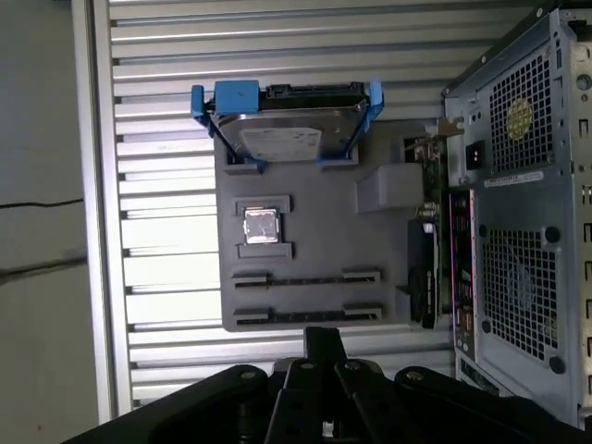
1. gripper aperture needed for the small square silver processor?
1.4 inches.
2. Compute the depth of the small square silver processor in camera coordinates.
14.1 inches.
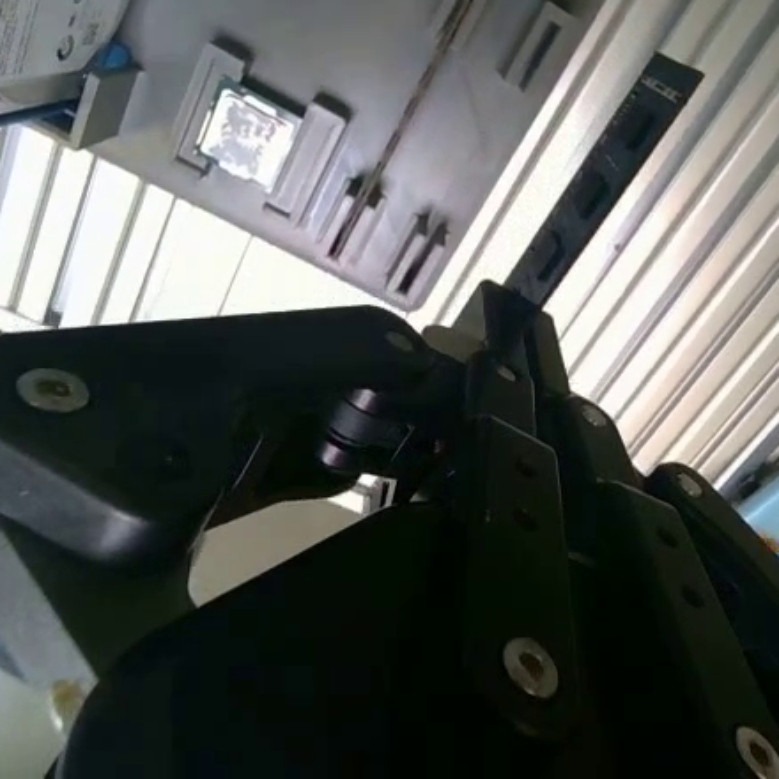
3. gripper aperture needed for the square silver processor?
1.4 inches.
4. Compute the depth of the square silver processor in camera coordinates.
12.0 inches.
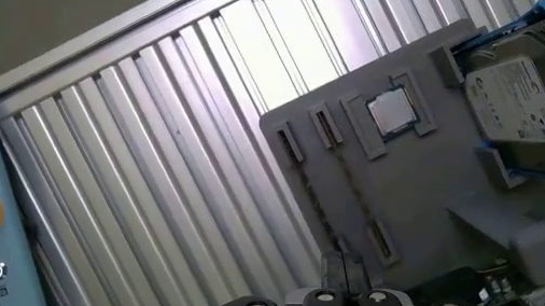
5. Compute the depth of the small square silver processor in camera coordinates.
14.0 inches.
